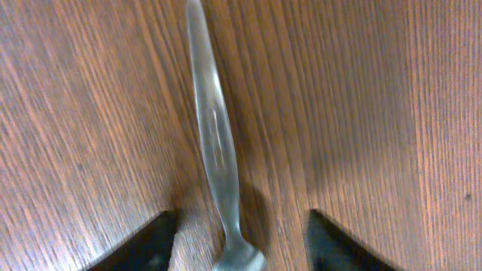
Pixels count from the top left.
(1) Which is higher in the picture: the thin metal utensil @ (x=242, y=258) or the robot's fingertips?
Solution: The robot's fingertips.
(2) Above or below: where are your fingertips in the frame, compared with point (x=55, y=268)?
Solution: Above.
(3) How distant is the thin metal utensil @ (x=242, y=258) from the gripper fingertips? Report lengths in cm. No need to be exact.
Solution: 2 centimetres.
